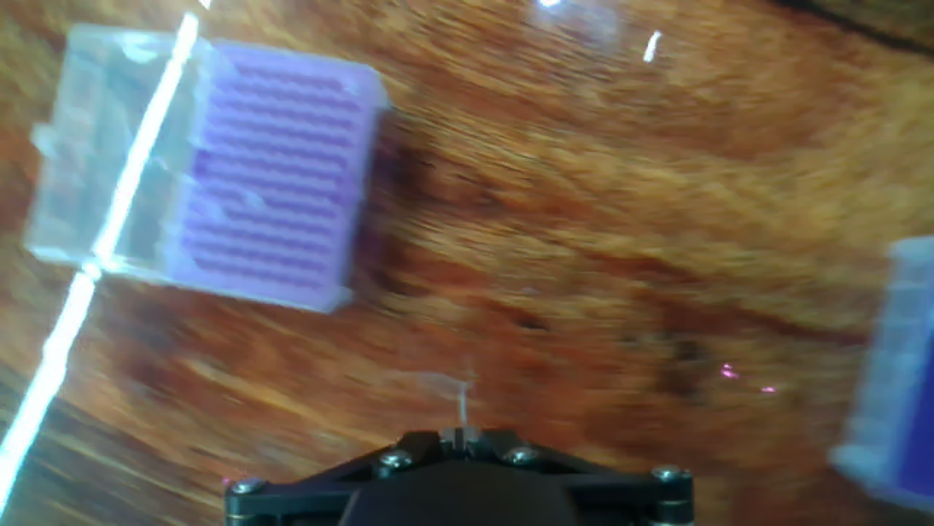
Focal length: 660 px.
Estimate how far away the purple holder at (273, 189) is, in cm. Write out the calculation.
Physical span ≈ 12.2 cm
Edge pixels: (253, 299), (301, 54)
Span in pixels = √((301 − 253)² + (299 − 54)²) = 250 px
Depth = focal length × physical span / span in pixels = 660 × 12.2 / 250 = 32.2 cm
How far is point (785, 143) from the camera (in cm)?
35.6
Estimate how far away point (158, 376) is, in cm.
37.1
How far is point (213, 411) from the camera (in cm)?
36.9
